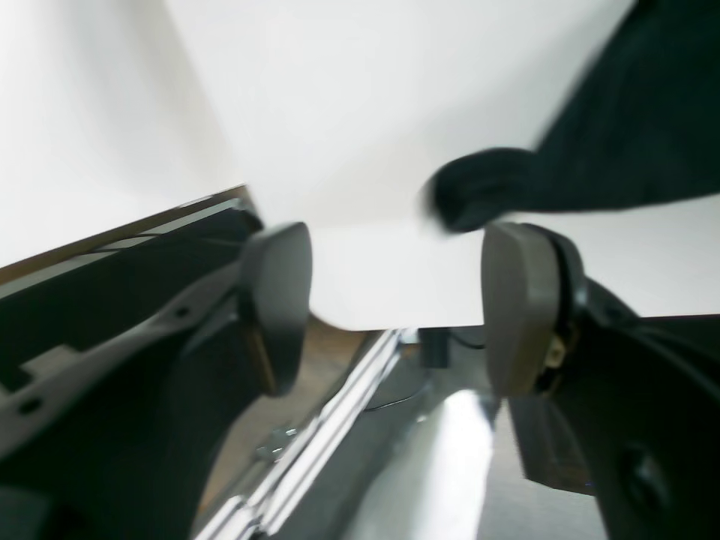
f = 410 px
In this image, the depth of the spot at (x=31, y=69) is roughly 396 mm.
In camera coordinates, the spot at (x=661, y=182) has a depth of 184 mm.
The spot at (x=606, y=89) is at a depth of 180 mm.
The z-distance from the camera to the spot at (x=34, y=133) is 405 mm.
Depth comparison of the spot at (x=709, y=196) and the spot at (x=174, y=97): the farther is the spot at (x=174, y=97).
The estimated distance from the spot at (x=31, y=69) to the spot at (x=709, y=196) is 527 mm.
The spot at (x=687, y=190) sits 179 mm from the camera.
From the spot at (x=606, y=89) to the spot at (x=687, y=190) it is 63 mm.
